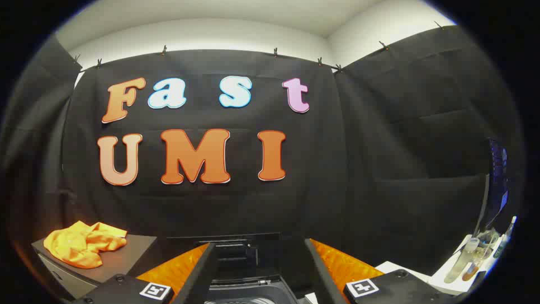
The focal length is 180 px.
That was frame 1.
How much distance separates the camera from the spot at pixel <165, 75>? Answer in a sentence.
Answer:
The distance from the camera to the spot at pixel <165, 75> is 91.0 cm.
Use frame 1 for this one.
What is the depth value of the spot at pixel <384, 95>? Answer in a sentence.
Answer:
In camera coordinates, the spot at pixel <384, 95> has a depth of 95.1 cm.
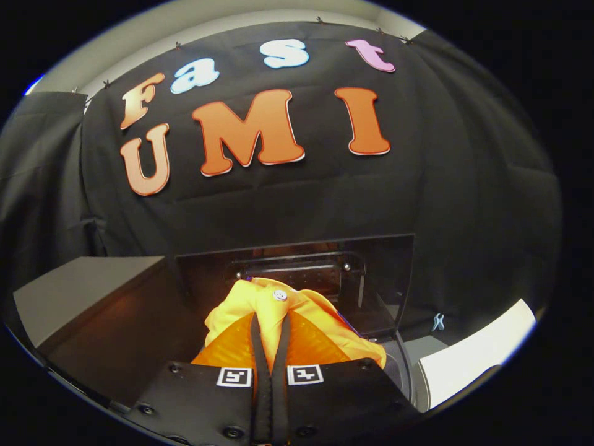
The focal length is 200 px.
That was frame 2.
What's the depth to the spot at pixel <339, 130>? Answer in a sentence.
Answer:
The spot at pixel <339, 130> is at a depth of 60.0 cm.
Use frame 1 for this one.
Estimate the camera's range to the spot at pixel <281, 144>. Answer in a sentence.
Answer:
The camera sees the spot at pixel <281, 144> at a depth of 105.5 cm.
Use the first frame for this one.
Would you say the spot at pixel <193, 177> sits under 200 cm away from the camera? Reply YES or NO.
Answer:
YES
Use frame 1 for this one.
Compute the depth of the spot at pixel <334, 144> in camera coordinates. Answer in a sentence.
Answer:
The camera depth at the spot at pixel <334, 144> is 117.8 cm.
